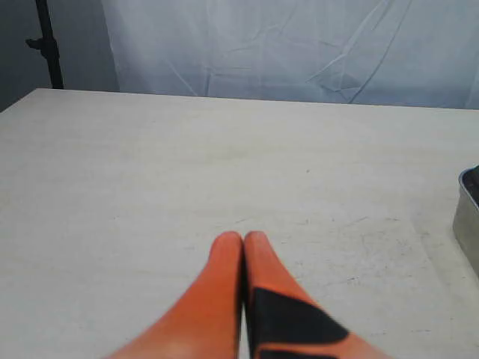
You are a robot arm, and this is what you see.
Query: Along the tool's pointing axis, how far past the tip is the box at column 468, row 217?
Result: roughly 211 millimetres
Query: Exercise: find the lateral displacement from the fingertips to the box at column 468, row 217.
Result: right 216 millimetres
